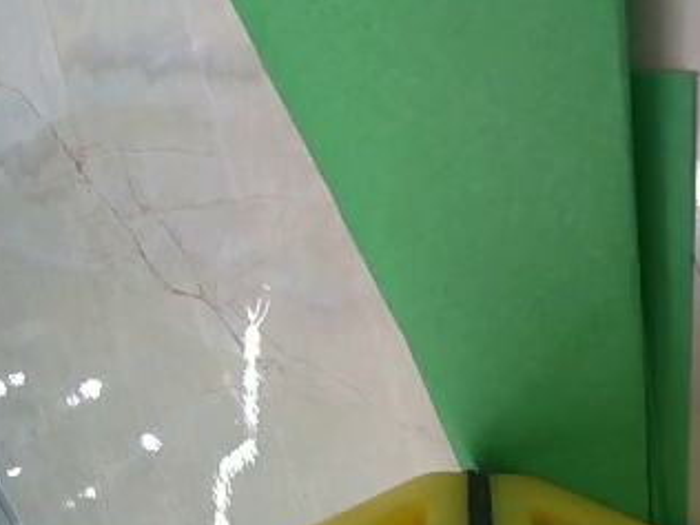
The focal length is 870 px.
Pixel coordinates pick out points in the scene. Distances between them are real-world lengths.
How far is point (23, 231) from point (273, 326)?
93 mm

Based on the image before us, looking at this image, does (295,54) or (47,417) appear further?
(47,417)

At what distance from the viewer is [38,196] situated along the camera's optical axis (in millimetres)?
180

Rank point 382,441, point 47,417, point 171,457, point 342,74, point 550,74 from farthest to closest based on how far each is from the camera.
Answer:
1. point 47,417
2. point 171,457
3. point 382,441
4. point 342,74
5. point 550,74

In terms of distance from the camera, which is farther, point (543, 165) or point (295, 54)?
point (295, 54)

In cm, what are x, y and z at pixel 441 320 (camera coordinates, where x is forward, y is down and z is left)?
(8.9, 0.6, -1.0)

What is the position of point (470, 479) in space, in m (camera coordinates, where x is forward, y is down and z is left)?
(0.088, 0.022, -0.012)

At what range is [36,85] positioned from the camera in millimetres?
164

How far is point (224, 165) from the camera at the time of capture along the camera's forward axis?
0.119 metres

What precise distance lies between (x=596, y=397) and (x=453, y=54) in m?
0.033

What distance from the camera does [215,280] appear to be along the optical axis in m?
0.132

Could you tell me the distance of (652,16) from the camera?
62 mm

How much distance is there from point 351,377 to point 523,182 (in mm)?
46

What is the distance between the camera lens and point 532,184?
7.2 centimetres

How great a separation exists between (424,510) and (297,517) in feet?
0.180

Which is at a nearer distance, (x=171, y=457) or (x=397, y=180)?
(x=397, y=180)

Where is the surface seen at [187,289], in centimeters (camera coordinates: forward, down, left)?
(14.0, 0.4, 2.5)

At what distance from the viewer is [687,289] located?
6.7 centimetres

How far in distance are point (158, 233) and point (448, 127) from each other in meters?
0.076

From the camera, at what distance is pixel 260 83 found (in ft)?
0.350

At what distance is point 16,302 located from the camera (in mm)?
211

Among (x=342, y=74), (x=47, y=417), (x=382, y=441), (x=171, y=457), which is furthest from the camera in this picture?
(x=47, y=417)
